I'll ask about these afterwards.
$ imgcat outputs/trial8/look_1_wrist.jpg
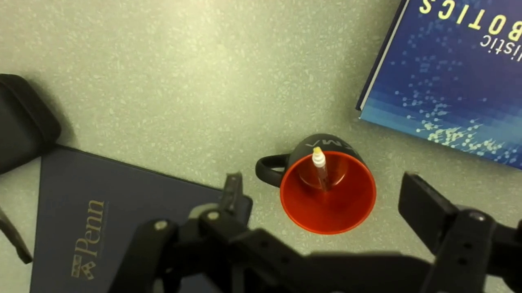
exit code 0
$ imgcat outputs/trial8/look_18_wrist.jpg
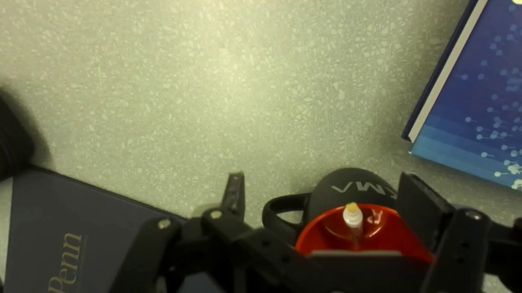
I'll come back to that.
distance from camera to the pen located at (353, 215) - 6.5 inches
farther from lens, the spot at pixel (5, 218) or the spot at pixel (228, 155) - The spot at pixel (5, 218)
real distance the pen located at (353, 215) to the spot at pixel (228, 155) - 5.9 inches
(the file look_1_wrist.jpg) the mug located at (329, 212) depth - 12.6 inches
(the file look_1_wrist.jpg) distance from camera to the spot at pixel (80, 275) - 17.7 inches
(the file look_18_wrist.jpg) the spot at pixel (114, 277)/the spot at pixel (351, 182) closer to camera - The spot at pixel (351, 182)
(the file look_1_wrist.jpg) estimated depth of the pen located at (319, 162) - 10.1 inches
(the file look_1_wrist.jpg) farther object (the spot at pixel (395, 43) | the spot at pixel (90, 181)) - The spot at pixel (90, 181)
